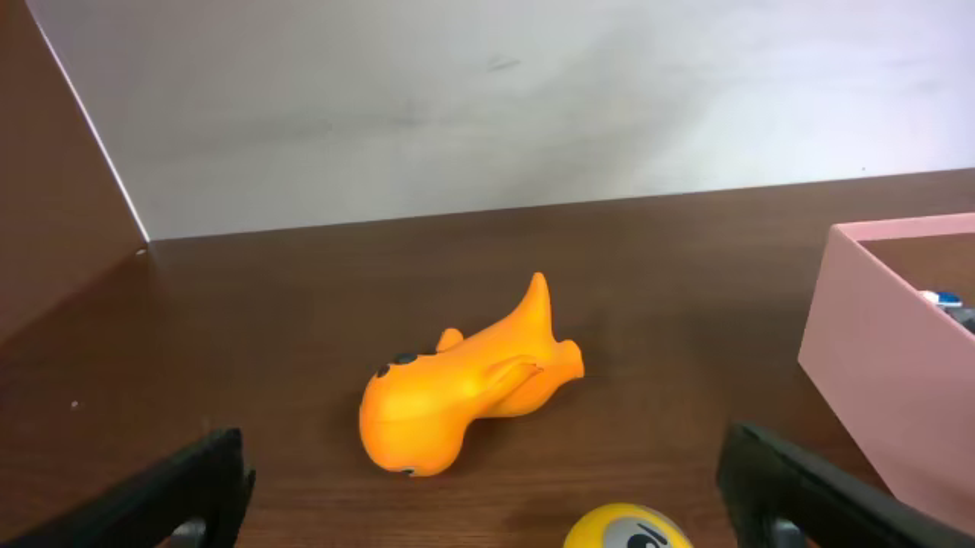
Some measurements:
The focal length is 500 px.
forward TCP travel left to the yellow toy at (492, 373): 15.8cm
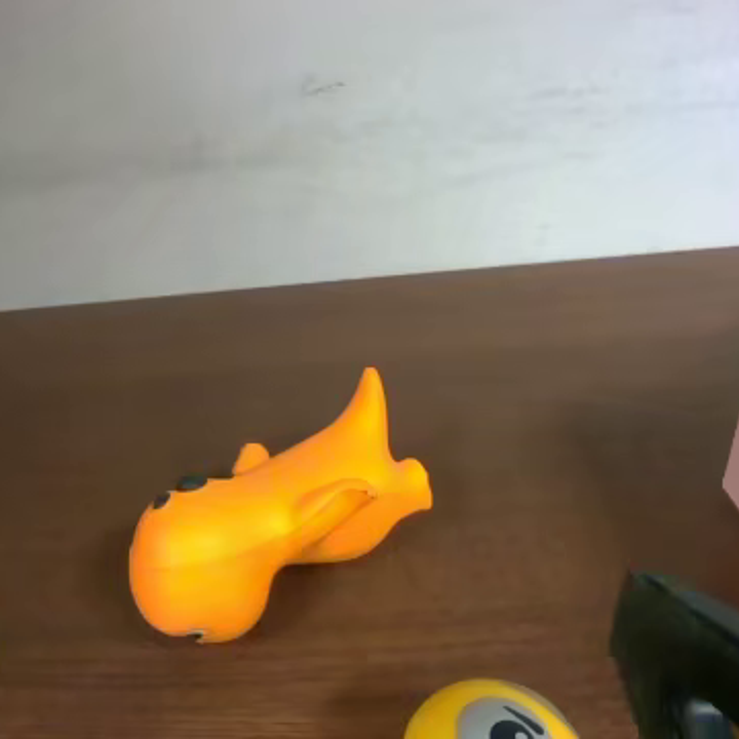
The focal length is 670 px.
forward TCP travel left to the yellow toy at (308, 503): 15.8cm
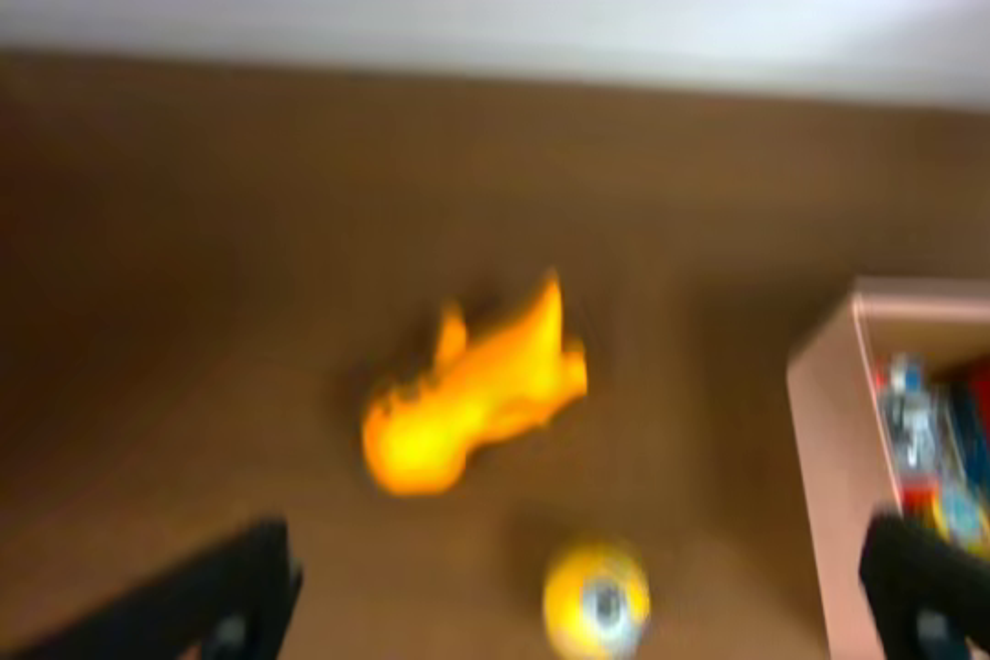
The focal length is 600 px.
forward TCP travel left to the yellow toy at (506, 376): 23.4cm
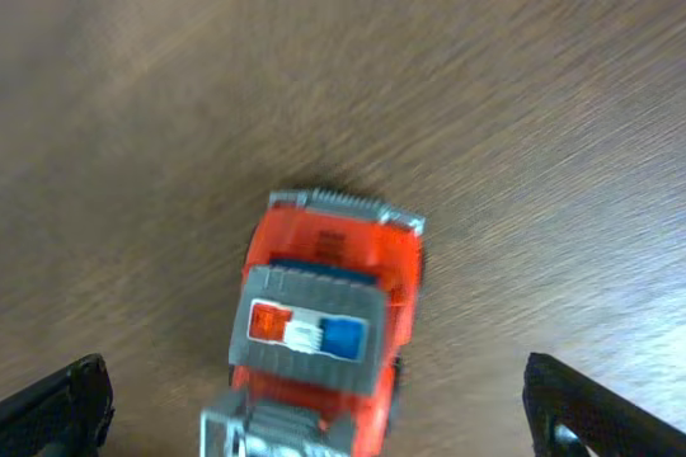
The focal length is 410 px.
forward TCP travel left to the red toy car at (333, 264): 3.4cm
